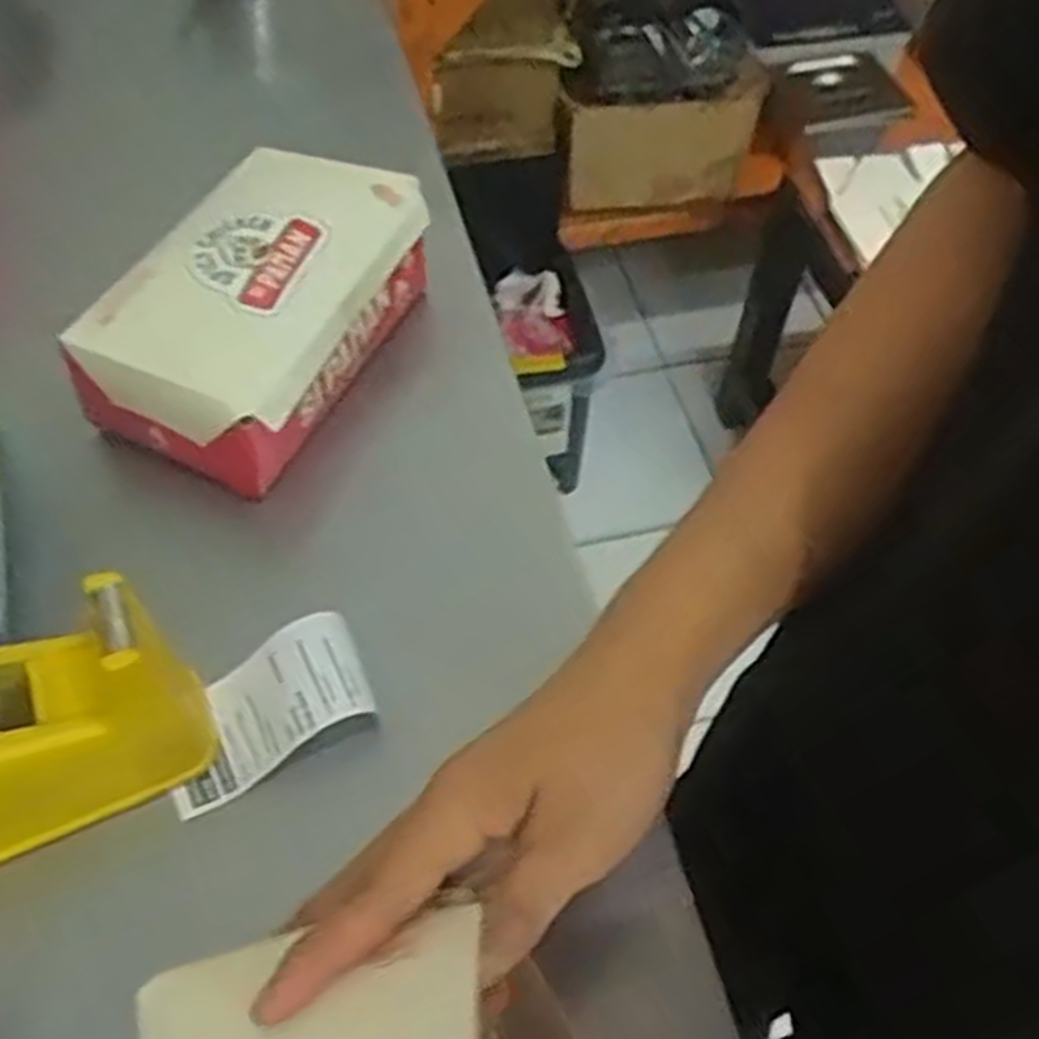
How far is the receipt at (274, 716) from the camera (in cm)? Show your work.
Edge pixels: (171, 796), (367, 677)
Actual size ~ 10.1 cm
Apparent size = sqrt((367 - 171)**2 + (796 - 677)**2) = 229 px
Focal length ~ 1090 px
Distance = focal length * actual size / apparent size = 1090 * 10.1 / 229 = 48.1 cm
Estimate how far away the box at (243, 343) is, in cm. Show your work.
Edge pixels: (362, 165), (139, 445)
Actual size ~ 18.8 cm
Apparent size = sqrt((362 - 139)**2 + (445 - 165)**2) = 358 px
Distance = focal length * actual size / apparent size = 1090 * 18.8 / 358 = 57.2 cm
